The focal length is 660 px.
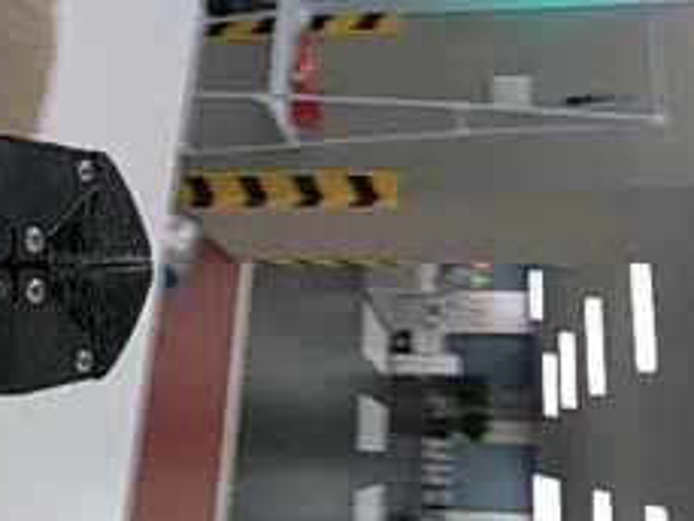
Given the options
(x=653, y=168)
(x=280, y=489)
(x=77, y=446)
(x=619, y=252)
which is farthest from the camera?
(x=280, y=489)

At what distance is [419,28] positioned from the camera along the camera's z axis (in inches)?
90.31

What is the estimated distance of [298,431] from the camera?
12.296 ft

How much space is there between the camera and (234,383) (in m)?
2.86

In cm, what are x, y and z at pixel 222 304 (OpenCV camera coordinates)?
(-51.6, 18.4, 277.1)

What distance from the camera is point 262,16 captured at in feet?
7.92

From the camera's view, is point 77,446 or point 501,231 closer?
point 77,446

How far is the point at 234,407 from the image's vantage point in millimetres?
2850

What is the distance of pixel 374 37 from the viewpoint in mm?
2321

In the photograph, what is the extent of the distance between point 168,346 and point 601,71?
175.1 cm

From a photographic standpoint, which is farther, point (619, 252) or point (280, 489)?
point (280, 489)

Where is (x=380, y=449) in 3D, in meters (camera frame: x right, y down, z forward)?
(0.333, 1.868, 6.474)

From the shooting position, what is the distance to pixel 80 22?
1.211 feet

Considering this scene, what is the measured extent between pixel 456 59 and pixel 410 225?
1.970 feet

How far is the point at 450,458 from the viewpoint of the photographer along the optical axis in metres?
9.74

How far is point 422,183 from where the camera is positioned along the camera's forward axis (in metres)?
2.14

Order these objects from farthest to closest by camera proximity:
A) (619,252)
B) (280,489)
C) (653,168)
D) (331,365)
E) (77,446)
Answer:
1. (331,365)
2. (280,489)
3. (619,252)
4. (653,168)
5. (77,446)

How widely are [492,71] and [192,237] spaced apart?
44.61 inches

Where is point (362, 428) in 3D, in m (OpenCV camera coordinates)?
(0.133, 1.421, 5.557)

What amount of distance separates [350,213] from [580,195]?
763 millimetres

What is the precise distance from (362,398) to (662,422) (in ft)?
8.69

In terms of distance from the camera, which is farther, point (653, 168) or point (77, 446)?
point (653, 168)

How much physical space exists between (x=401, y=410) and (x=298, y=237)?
18.319ft
